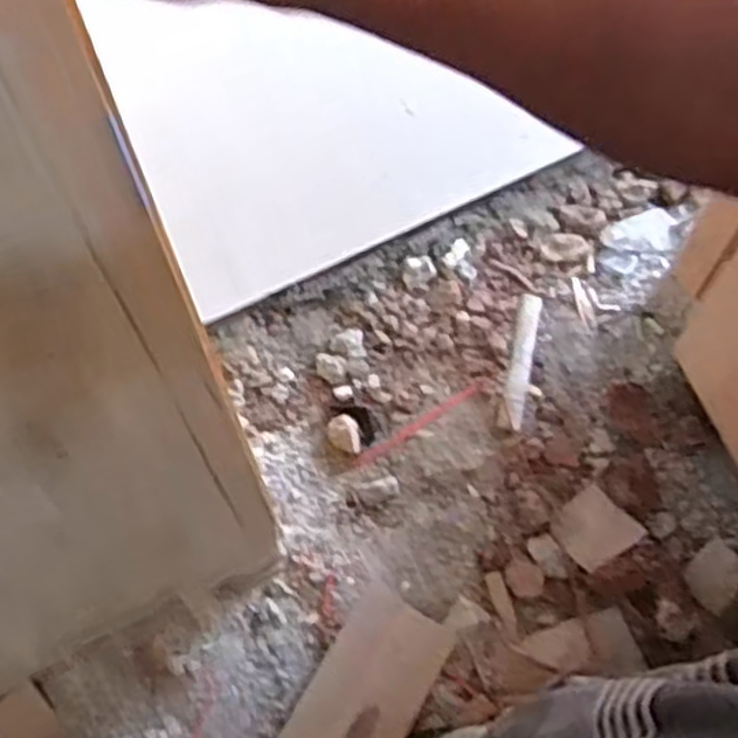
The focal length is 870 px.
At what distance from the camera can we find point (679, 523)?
1480 millimetres

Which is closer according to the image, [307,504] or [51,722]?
[51,722]

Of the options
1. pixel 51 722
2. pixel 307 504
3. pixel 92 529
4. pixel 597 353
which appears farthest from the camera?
pixel 597 353

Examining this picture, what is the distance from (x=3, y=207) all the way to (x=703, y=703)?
17.18 inches

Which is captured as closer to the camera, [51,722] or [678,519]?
[51,722]

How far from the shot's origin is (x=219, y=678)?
4.379 ft

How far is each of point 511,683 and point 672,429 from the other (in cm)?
51.5

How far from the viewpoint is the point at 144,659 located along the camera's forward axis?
1325 mm

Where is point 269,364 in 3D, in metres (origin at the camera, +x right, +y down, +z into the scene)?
(-0.182, -0.009, 1.574)

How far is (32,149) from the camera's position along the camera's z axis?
474 mm

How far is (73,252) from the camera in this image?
1.871 ft

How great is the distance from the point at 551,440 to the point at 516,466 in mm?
76

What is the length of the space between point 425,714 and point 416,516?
0.303 m

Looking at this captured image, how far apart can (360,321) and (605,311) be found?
45.0 centimetres

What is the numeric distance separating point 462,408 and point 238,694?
1.967 feet

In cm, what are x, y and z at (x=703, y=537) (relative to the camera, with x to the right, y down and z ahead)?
(54.2, 27.2, 148.4)

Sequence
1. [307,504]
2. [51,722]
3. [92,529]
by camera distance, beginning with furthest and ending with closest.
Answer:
[307,504], [51,722], [92,529]

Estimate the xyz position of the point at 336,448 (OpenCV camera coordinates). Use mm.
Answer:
(-58, 134, 1496)

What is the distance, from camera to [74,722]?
129.9cm

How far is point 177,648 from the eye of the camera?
1333mm

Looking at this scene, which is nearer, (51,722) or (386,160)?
(51,722)

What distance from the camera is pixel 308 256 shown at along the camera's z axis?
1.655 metres

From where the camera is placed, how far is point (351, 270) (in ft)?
5.375
